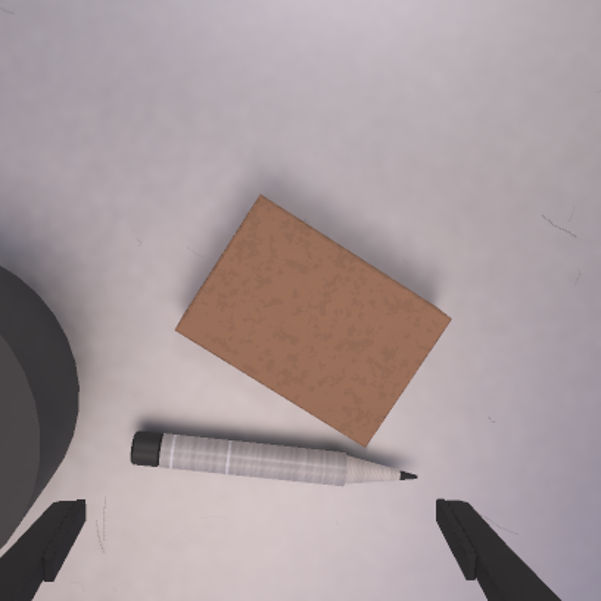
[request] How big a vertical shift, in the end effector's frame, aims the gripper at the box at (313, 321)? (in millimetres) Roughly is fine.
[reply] up 11 mm
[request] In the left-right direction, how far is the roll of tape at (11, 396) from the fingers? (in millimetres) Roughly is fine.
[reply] left 80 mm
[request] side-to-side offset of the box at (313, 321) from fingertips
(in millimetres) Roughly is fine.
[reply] right 17 mm
